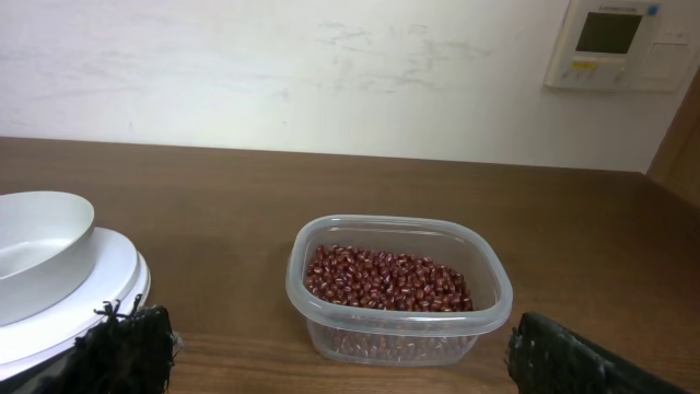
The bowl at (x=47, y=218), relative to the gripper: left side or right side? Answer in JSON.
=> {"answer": "left"}
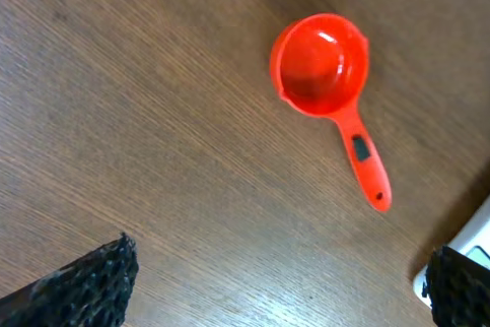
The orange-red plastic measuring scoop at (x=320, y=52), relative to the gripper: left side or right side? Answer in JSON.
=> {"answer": "right"}
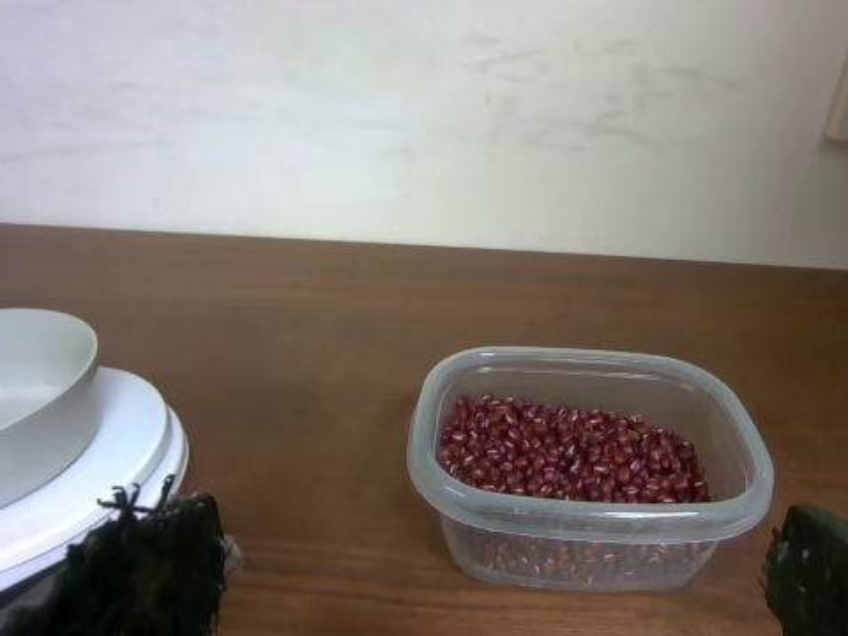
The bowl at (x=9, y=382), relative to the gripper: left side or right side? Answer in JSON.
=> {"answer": "left"}
